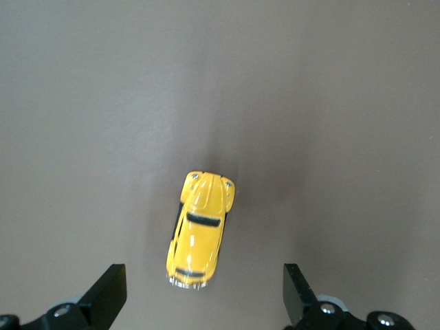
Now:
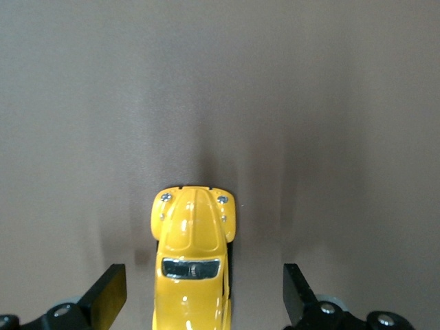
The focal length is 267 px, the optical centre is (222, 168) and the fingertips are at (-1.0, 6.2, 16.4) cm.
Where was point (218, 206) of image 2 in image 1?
[225, 188]
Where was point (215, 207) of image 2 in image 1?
[223, 188]
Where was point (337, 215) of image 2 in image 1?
[294, 206]
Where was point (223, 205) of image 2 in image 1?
[228, 188]
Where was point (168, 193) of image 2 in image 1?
[196, 174]
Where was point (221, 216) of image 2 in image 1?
[226, 194]
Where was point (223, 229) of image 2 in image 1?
[226, 202]
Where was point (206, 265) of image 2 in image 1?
[213, 220]
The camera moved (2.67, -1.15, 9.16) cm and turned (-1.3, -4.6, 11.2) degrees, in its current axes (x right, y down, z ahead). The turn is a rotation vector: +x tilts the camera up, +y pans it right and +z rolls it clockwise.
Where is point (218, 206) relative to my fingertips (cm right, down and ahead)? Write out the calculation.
Match in image 1: (225, 188)
Lens distortion: small
Without the rotation = (225, 188) rotated by (1.3, 4.6, -11.2) degrees = (250, 179)
Disparity in x = 250 − 218 = 32 px
Pixels from centre = 250 − 222 = 28 px
Depth = (focal length × move right − pixels from centre × move ahead) / disparity = (267 × 2.67 − 28 × 9.16) / 32 = (712.89 − 256.48) / 32 = 456.41 / 32 = 14.3 cm
Right of the camera = (x − centre x) × depth / focal length = (218 − 222) × 14.3 / 267 = -0.2 cm
Down from the camera = (y − centre y) × depth / focal length = (206 − 168) × 14.3 / 267 = 2.0 cm
From the fingertips = (right, down, depth) − fingertips = (-0.2, 2.0, 14.3) − (-1.0, 6.2, 16.4) = (0.8, -4.2, -2.1) cm
Is that point where the fingertips would close? no
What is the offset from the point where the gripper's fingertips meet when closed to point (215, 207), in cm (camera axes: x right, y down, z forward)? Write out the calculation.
Match in image 1: (223, 188)
Lens distortion: small
Without the rotation = (223, 188) rotated by (1.3, 4.6, -11.2) degrees = (248, 179)
Disparity in x = 248 − 215 = 33 px
Pixels from centre = 248 − 222 = 26 px
Depth = (focal length × move right − pixels from centre × move ahead) / disparity = (267 × 2.67 − 26 × 9.16) / 33 = (712.89 − 238.16) / 33 = 474.73 / 33 = 14.4 cm
Right of the camera = (x − centre x) × depth / focal length = (215 − 222) × 14.4 / 267 = -0.4 cm
Down from the camera = (y − centre y) × depth / focal length = (207 − 168) × 14.4 / 267 = 2.1 cm
From the fingertips = (right, down, depth) − fingertips = (-0.4, 2.1, 14.4) − (-1.0, 6.2, 16.4) = (0.6, -4.1, -2.0) cm
Is that point where the fingertips would close? no
